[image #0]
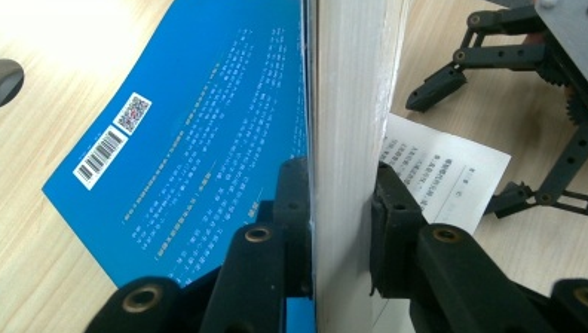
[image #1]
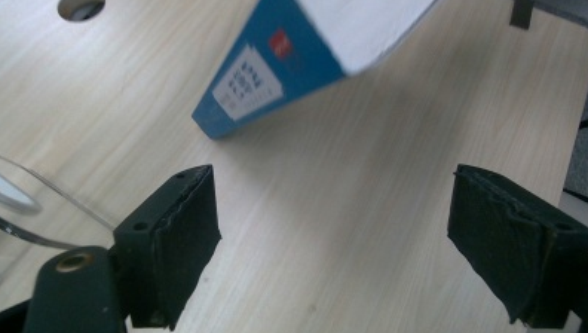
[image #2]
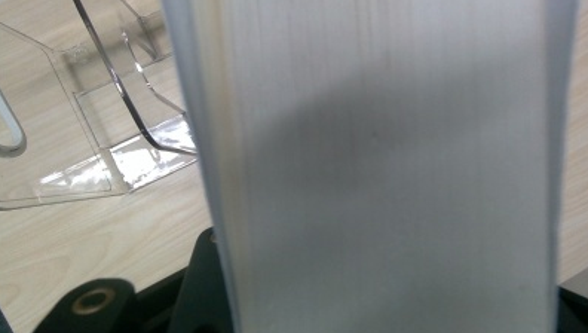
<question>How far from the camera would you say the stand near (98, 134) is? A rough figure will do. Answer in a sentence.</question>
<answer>The stand near (98, 134) is at a depth of 0.29 metres.</answer>
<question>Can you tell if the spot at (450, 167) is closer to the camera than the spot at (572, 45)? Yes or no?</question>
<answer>Yes.</answer>
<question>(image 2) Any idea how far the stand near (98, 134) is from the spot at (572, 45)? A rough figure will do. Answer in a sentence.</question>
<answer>The stand near (98, 134) and the spot at (572, 45) are 0.47 metres apart.</answer>
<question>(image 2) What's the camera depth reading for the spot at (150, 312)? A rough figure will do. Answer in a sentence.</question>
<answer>The camera is separated from the spot at (150, 312) by 0.07 metres.</answer>
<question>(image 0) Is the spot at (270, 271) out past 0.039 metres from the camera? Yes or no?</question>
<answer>Yes.</answer>
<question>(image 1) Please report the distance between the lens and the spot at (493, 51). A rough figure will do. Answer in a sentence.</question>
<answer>The distance from the camera to the spot at (493, 51) is 0.34 metres.</answer>
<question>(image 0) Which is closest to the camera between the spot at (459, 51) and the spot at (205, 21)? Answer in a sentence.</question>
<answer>Of the spot at (459, 51) and the spot at (205, 21), the lower depth value goes to the spot at (459, 51).</answer>
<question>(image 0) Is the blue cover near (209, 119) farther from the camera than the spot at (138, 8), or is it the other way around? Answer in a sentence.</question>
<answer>Of the blue cover near (209, 119) and the spot at (138, 8), the one with the larger depth is the spot at (138, 8).</answer>
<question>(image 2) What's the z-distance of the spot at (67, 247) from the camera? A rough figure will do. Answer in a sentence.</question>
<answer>The distance from the camera to the spot at (67, 247) comes out to 0.29 metres.</answer>
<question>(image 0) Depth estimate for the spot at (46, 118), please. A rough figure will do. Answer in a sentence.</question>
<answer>From the lens, the spot at (46, 118) is about 0.27 metres away.</answer>
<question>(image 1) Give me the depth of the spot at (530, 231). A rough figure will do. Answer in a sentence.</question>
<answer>The distance from the camera to the spot at (530, 231) comes out to 0.06 metres.</answer>
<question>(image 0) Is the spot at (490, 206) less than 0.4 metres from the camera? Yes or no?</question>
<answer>Yes.</answer>
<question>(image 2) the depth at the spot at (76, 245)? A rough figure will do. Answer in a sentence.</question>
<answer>The range from the camera to the spot at (76, 245) is 0.29 metres.</answer>
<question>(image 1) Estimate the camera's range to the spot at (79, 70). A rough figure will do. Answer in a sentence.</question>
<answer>The depth of the spot at (79, 70) is 0.32 metres.</answer>
